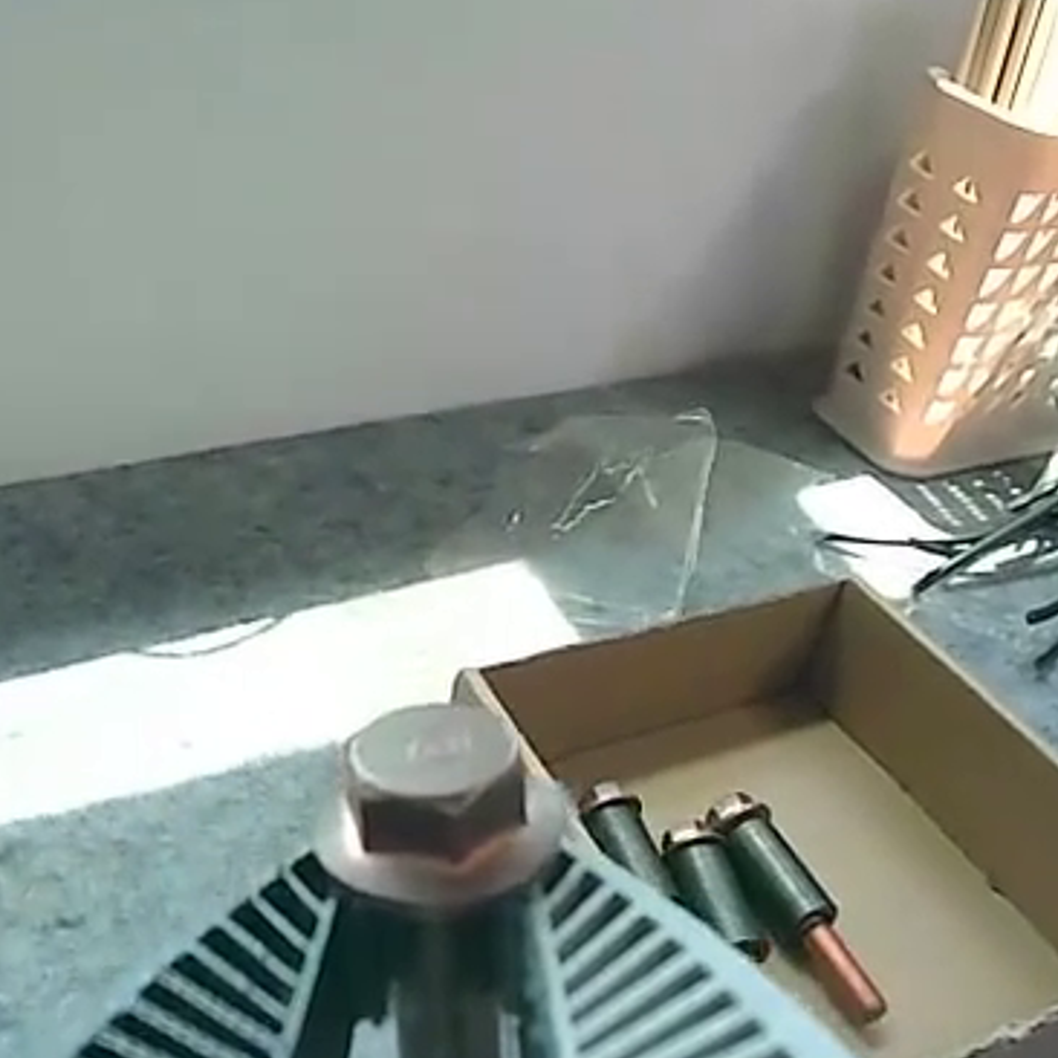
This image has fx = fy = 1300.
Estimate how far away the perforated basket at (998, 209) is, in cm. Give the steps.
Real span: about 15.2 cm
Edges: (920, 474), (1034, 131)
Span in the image = sqrt((1034 - 920)^2 + (474 - 131)^2) = 361 px
Distance = focal length * real span / span in the image = 1300 * 15.2 / 361 = 54.7 cm
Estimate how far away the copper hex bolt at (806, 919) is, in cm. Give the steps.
Real span: about 7.5 cm
Edges: (722, 798), (875, 1019)
Span in the image = sqrt((875 - 722)^2 + (1019 - 798)^2) = 269 px
Distance = focal length * real span / span in the image = 1300 * 7.5 / 269 = 36.2 cm
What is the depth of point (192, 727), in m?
0.41
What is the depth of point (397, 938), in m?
0.11
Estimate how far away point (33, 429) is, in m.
0.49
